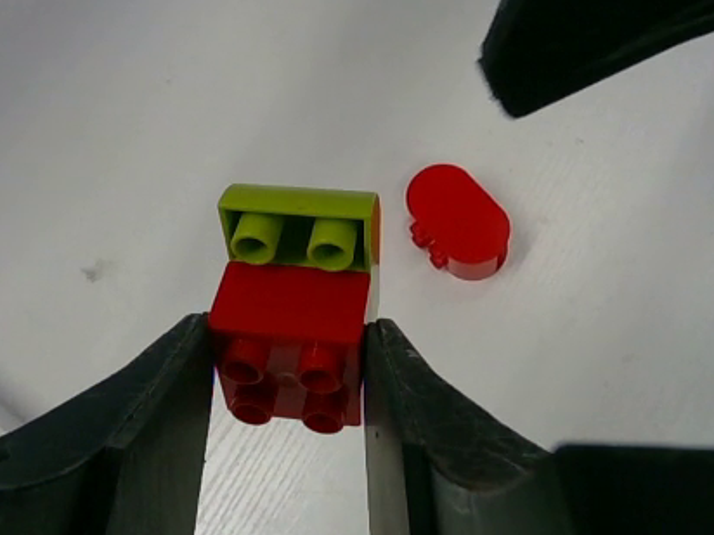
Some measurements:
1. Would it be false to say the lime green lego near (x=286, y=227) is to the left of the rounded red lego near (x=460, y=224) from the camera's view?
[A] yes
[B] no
B
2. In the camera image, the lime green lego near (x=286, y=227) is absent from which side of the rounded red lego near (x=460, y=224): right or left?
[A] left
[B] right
B
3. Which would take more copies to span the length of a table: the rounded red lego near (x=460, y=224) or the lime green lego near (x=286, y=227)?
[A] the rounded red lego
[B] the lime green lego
B
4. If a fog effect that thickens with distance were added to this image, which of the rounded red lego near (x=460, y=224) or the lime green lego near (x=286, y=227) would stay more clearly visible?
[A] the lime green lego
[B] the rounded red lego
A
